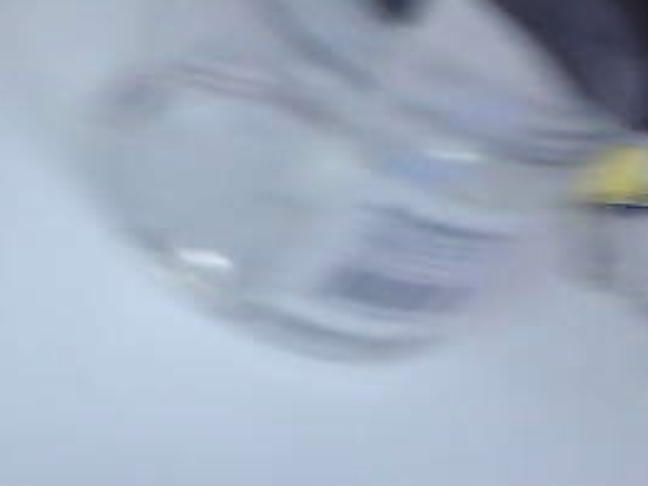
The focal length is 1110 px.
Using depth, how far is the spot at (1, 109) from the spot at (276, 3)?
2.8 in
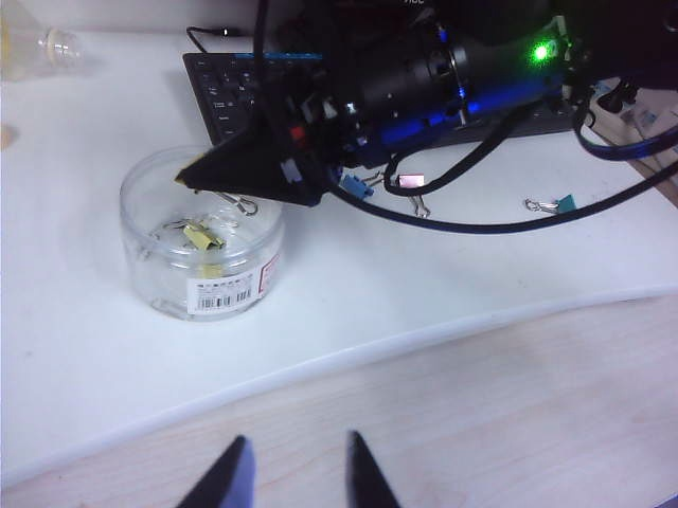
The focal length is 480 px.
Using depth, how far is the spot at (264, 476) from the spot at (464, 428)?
6.0 in
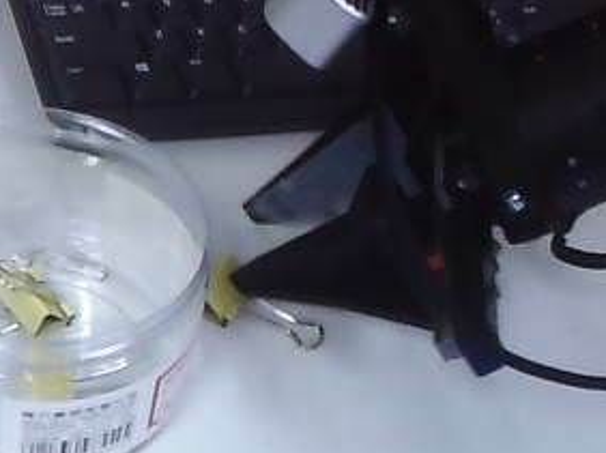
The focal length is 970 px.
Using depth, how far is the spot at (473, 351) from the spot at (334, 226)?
2.7 in
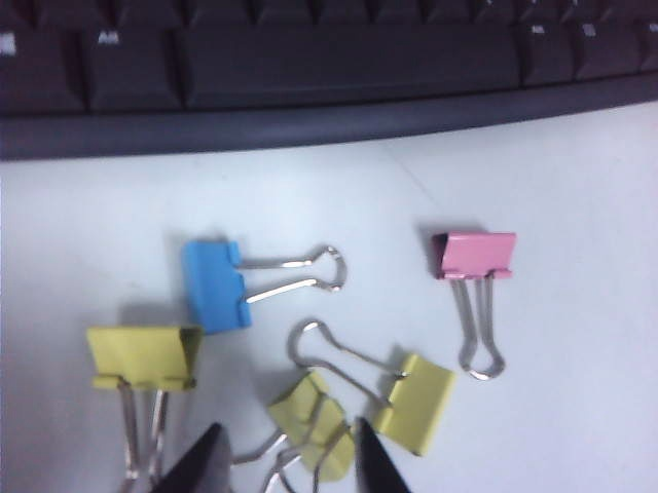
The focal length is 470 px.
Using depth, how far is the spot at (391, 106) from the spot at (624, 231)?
4.4 in
